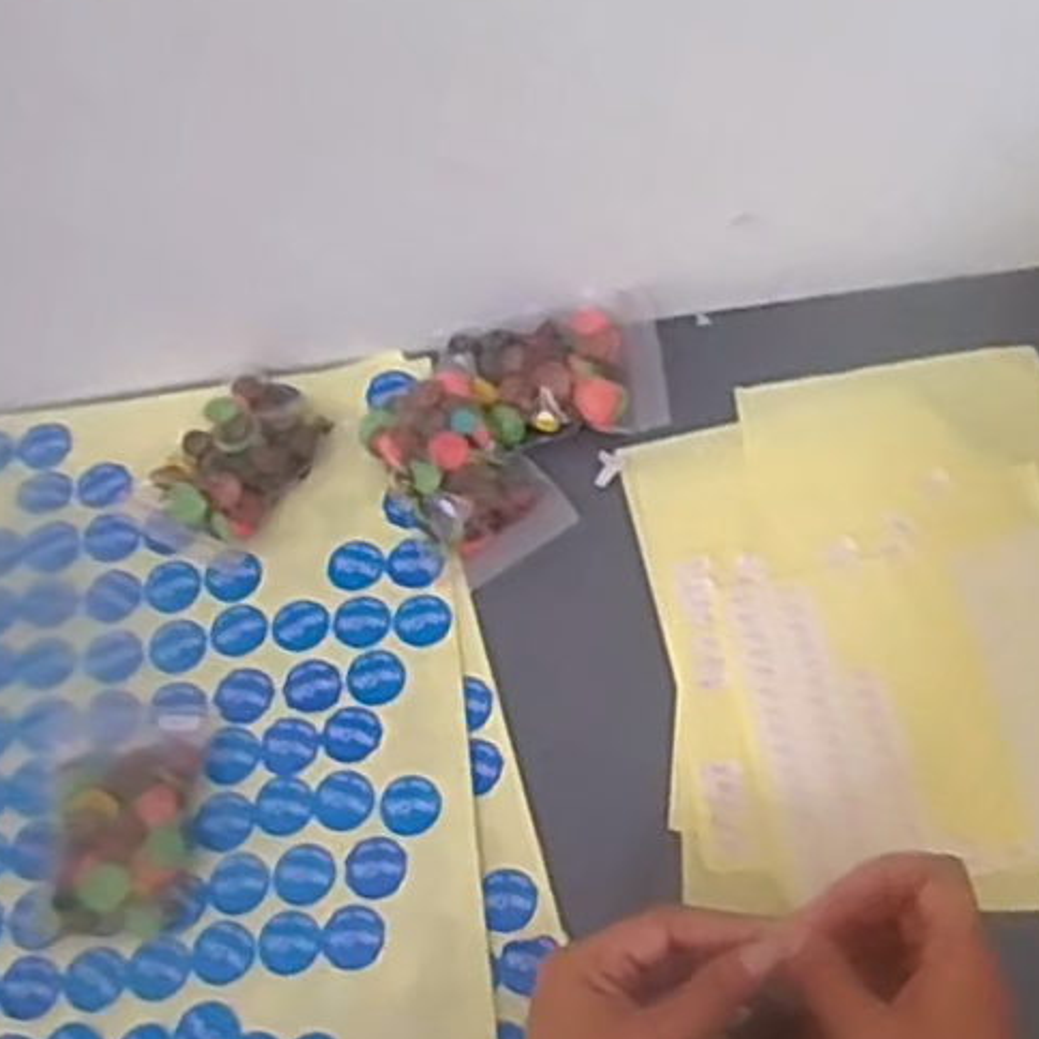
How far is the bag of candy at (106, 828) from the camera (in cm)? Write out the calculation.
Opposite edges: (136, 722), (109, 941)
Actual span ≈ 10.4 cm
Span in the image = √((136 - 109)² + (941 - 722)²) = 221 px
Focal length ≈ 1300 px
Depth = focal length × actual span / span in the image = 1300 × 10.4 / 221 = 61.2 cm
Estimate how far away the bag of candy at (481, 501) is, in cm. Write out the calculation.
Opposite edges: (376, 379), (555, 540)
Actual span ≈ 12.4 cm
Span in the image = √((555 - 376)² + (540 - 379)²) = 241 px
Depth = focal length × actual span / span in the image = 1300 × 12.4 / 241 = 66.9 cm
